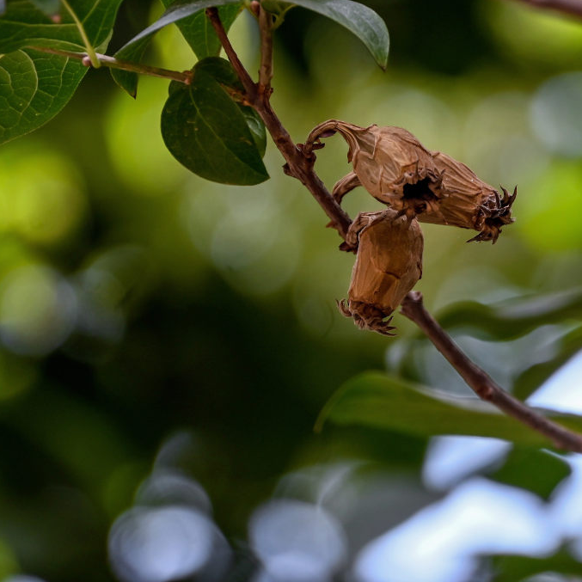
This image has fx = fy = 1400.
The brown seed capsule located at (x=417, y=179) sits 26.4 centimeters from the camera.
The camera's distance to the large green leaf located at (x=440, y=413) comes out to 36.7 centimeters.
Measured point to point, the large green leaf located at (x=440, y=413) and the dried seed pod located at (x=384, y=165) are 11.9 centimeters apart.
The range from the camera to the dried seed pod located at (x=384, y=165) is 26.6 centimeters.
